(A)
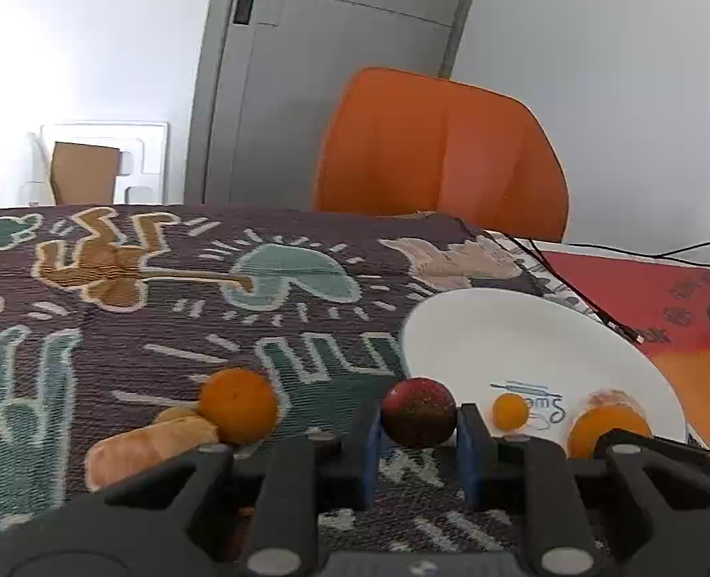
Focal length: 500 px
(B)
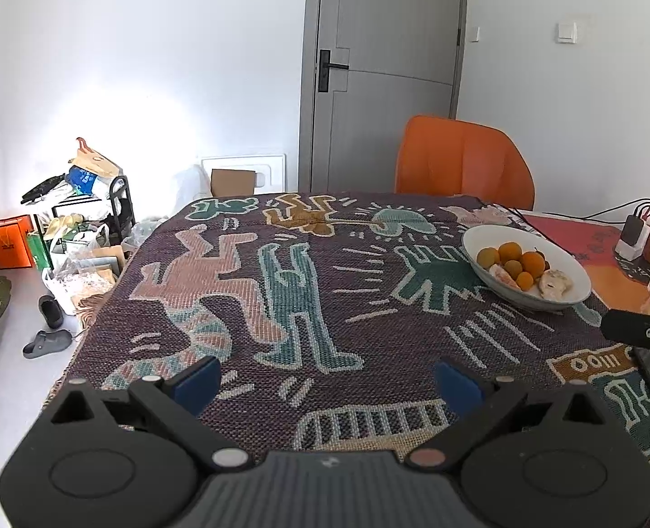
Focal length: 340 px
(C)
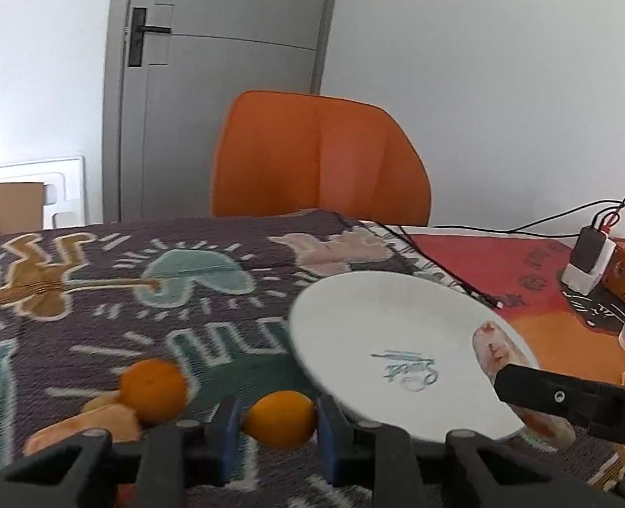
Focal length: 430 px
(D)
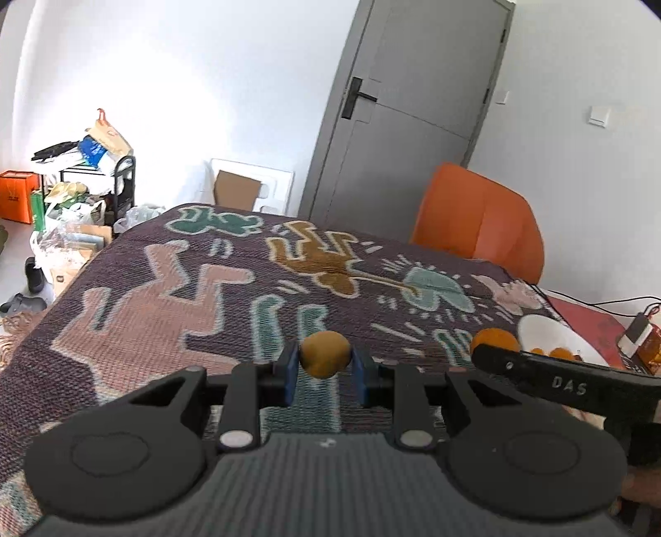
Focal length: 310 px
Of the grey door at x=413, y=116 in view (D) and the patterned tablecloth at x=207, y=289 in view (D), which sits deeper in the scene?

the grey door

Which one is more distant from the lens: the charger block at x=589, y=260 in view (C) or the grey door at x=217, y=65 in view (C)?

the grey door

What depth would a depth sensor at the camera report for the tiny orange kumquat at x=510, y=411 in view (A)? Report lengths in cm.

29.2 centimeters

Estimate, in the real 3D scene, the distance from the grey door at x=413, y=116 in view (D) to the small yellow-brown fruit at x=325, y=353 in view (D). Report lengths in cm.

167.6 centimeters

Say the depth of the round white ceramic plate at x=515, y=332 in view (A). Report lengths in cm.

37.5 centimeters

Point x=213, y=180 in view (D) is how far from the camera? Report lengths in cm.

149.6 centimeters

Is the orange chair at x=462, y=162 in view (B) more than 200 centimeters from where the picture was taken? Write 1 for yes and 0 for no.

0

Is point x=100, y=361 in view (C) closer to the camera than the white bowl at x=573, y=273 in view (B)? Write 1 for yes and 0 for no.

1

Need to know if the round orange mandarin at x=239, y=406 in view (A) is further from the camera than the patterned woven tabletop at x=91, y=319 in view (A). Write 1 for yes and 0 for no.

0

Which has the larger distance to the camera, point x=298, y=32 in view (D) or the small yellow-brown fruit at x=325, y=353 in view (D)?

point x=298, y=32 in view (D)

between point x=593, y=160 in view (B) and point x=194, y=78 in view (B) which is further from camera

point x=194, y=78 in view (B)

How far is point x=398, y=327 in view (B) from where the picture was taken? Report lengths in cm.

33.8 centimeters

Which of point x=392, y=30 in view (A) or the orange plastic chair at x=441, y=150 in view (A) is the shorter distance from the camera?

the orange plastic chair at x=441, y=150 in view (A)

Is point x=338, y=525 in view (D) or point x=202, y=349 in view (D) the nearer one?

point x=338, y=525 in view (D)

